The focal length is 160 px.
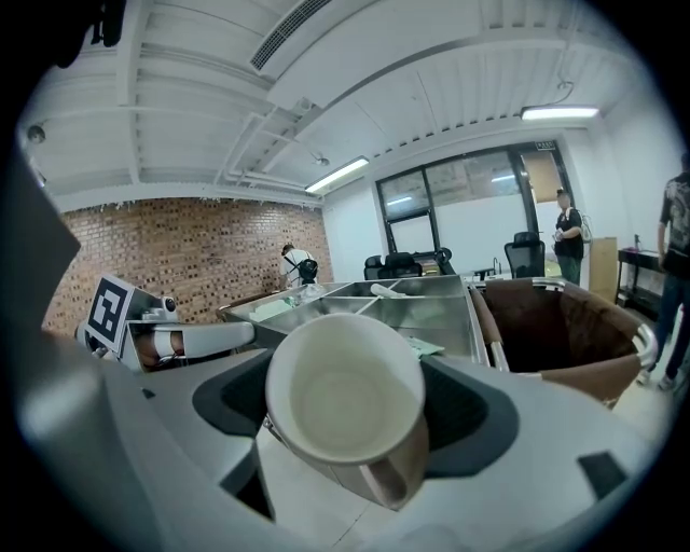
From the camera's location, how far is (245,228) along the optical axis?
7.629 ft

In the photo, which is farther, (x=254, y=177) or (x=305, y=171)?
(x=305, y=171)

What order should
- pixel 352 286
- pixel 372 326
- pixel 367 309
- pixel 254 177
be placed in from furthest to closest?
pixel 254 177
pixel 352 286
pixel 367 309
pixel 372 326

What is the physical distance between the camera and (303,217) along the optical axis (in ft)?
10.795

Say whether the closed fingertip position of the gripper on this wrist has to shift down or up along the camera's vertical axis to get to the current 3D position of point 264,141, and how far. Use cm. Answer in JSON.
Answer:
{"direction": "up", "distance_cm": 177.6}

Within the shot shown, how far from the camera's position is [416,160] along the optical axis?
2380 millimetres

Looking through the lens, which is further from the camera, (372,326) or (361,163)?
(361,163)

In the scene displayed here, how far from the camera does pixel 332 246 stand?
12.201 feet

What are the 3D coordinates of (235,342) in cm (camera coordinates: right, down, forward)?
(-11.5, 7.3, 14.3)

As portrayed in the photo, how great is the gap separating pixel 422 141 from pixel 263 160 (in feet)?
8.107

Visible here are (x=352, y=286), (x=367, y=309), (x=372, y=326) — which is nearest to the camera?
(x=372, y=326)

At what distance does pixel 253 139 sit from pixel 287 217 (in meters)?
1.553

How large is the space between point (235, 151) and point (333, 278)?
10.031 feet

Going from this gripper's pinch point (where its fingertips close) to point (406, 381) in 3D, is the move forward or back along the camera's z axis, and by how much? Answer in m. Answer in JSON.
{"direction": "back", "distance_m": 0.025}

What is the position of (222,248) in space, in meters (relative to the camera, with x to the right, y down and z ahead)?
(-1.804, -0.354, 2.037)

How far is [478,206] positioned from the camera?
2.090 m

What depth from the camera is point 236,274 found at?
86.26 inches

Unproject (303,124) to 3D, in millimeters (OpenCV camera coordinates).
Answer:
(-470, -1662, 1410)

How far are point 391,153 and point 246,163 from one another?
237.8 cm

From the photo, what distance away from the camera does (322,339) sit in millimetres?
96

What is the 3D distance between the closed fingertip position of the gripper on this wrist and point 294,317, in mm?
373

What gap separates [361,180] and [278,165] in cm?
159.9

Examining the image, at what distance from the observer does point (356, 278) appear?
3.501 m

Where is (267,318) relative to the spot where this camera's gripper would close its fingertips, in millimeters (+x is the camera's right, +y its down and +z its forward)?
(-188, 63, 271)

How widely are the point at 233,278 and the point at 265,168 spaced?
169.9cm

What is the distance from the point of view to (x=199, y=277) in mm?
1769

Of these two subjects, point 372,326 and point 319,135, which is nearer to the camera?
point 372,326
